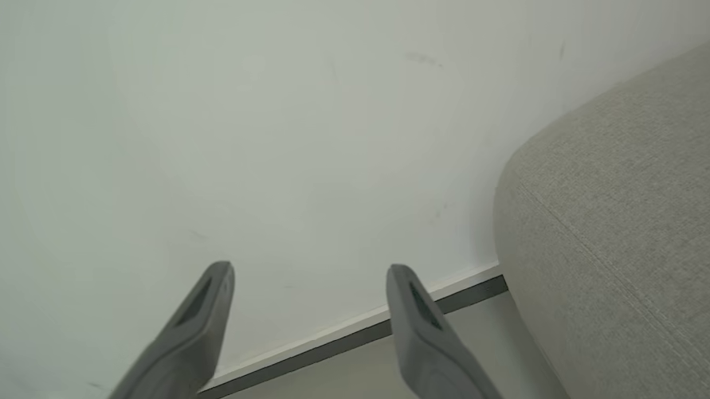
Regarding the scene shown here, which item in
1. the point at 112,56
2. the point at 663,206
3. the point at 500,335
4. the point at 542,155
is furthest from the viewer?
the point at 500,335

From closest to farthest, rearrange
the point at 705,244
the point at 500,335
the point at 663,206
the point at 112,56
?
1. the point at 705,244
2. the point at 663,206
3. the point at 112,56
4. the point at 500,335

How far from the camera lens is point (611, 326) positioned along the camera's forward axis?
0.259m

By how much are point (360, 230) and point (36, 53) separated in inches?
20.53

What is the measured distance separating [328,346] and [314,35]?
0.556m

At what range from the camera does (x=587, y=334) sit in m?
0.282

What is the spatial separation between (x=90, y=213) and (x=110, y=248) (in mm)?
72

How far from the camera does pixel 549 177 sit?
14.77 inches

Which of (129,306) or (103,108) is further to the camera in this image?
(129,306)

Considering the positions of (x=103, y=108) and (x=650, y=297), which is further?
(x=103, y=108)

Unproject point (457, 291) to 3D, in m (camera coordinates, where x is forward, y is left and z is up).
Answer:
(0.692, -0.180, -0.163)

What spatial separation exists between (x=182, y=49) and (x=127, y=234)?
0.319 m

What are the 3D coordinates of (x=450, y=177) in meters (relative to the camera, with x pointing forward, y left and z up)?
(0.610, -0.142, 0.031)

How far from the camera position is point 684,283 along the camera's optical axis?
231mm

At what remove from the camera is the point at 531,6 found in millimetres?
518

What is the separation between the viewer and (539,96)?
1.857ft

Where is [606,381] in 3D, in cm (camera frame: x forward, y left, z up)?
(26.2, -17.1, -12.3)

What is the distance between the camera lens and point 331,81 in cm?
53.8

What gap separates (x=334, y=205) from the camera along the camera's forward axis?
61.7cm

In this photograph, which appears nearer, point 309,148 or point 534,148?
point 534,148

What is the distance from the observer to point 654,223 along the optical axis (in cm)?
26.8

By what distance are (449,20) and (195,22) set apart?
31.6 cm

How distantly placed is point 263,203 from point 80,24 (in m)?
0.334
